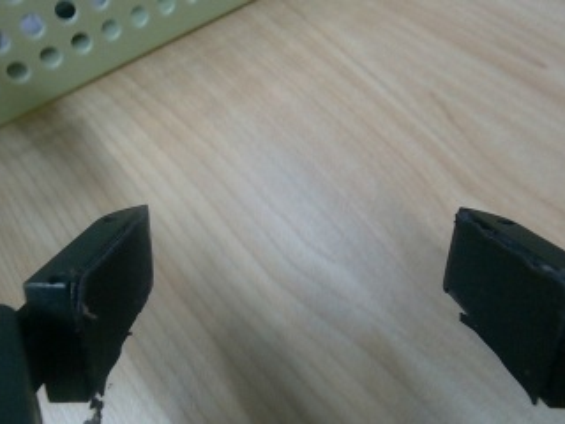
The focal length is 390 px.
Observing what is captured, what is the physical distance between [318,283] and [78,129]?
12.9cm

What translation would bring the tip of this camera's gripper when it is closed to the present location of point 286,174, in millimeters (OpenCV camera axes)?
(-1, -22, 50)

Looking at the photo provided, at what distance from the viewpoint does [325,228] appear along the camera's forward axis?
0.15m

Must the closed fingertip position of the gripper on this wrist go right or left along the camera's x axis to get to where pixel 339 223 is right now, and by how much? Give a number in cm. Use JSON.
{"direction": "right", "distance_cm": 2.0}

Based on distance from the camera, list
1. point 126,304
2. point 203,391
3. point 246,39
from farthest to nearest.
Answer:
point 246,39 > point 203,391 > point 126,304

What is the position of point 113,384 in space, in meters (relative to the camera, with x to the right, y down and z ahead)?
(-0.055, 0.056, 0.122)

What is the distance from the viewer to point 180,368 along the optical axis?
125mm

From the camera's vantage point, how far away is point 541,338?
69 mm

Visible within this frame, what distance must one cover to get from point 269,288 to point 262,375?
2.9 centimetres

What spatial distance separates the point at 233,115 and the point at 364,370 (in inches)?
4.74

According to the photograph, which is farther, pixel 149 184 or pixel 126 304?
pixel 149 184

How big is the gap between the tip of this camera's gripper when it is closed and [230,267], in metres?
0.04

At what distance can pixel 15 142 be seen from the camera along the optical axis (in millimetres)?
167

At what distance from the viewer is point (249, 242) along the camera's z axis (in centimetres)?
14.7

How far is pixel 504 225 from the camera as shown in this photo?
0.08 m

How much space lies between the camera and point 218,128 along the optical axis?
0.573 feet

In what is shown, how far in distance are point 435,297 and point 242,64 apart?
14.1 cm

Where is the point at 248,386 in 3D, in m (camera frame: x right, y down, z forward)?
(-0.011, 0.056, 0.123)

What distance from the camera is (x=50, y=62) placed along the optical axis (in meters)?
0.17

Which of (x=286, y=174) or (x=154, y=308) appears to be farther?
(x=286, y=174)

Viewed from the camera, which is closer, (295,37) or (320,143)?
(320,143)

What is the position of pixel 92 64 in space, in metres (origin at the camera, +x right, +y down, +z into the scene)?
(-0.092, -0.071, 0.179)

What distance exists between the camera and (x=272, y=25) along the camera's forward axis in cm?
21.1

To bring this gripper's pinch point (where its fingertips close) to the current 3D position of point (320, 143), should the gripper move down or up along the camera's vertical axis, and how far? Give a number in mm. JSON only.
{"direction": "up", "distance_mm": 37}

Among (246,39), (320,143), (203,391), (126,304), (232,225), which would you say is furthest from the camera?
(246,39)

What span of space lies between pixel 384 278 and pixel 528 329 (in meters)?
0.07

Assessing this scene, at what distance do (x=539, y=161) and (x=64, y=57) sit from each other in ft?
0.70
